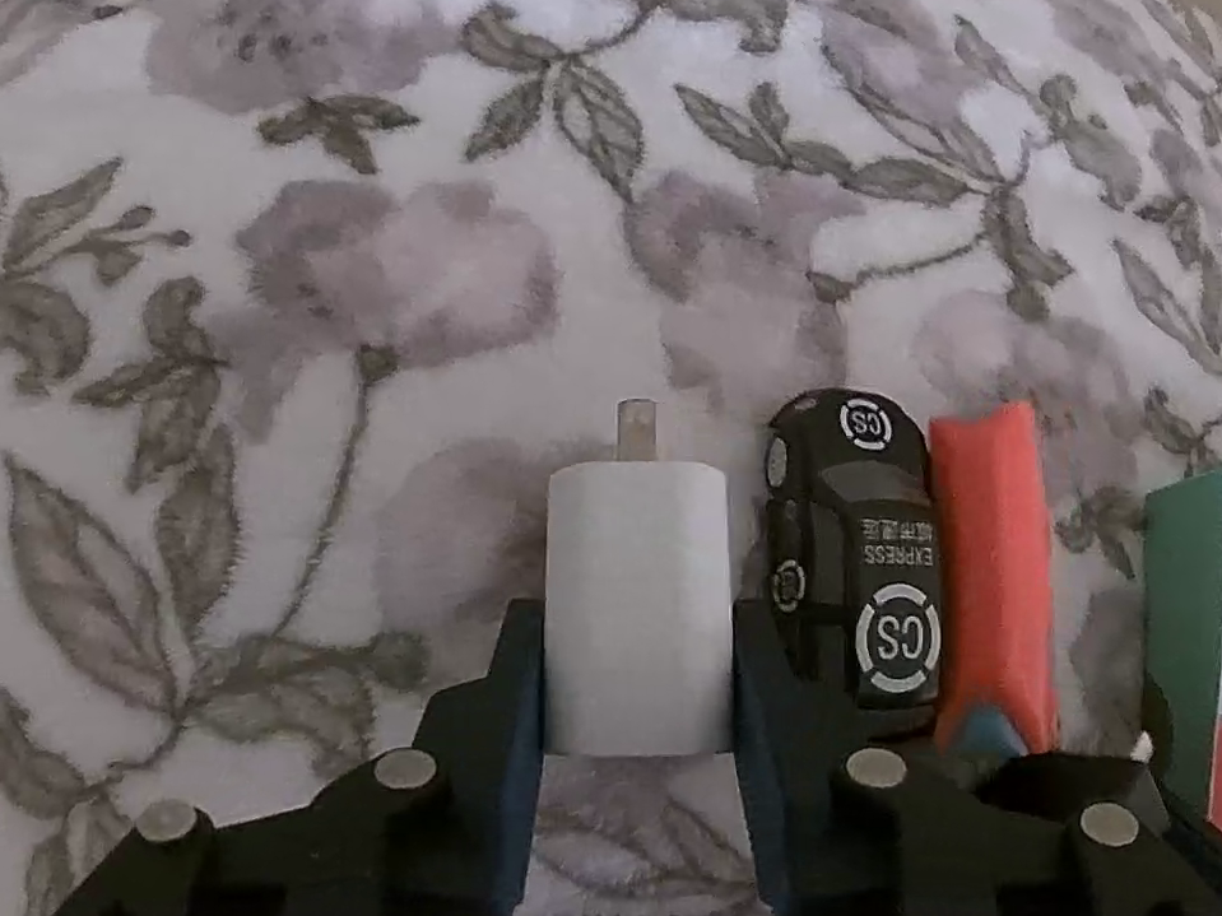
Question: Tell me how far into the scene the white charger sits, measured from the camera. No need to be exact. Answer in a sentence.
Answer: Measured from the camera, the white charger is 10 cm away.

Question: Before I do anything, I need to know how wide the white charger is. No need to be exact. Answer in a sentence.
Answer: From the image, the width of the white charger is estimated at 3 cm.

